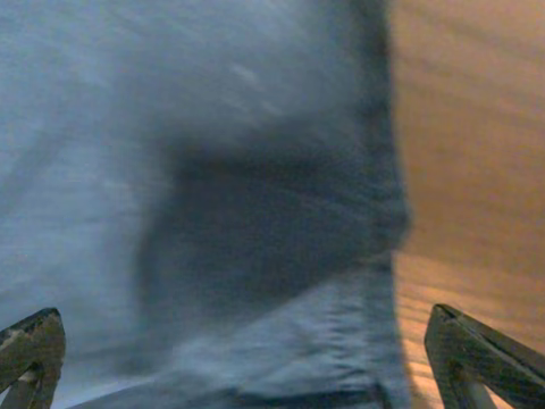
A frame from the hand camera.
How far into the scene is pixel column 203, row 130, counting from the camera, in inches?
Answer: About 6 in.
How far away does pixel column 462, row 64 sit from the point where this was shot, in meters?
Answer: Maybe 0.17 m.
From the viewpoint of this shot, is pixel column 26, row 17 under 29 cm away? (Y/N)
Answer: Y.
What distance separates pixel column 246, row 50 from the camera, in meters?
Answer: 0.16 m from the camera.
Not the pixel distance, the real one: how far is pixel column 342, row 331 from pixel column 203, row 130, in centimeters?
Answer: About 10 cm apart.
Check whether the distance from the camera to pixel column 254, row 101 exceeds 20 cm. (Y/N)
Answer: N.
